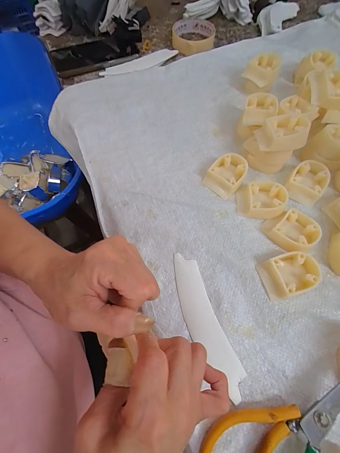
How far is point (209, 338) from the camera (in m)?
0.240
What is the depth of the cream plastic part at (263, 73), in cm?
37.1
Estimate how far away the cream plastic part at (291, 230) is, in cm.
27.4
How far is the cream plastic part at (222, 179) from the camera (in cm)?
30.7
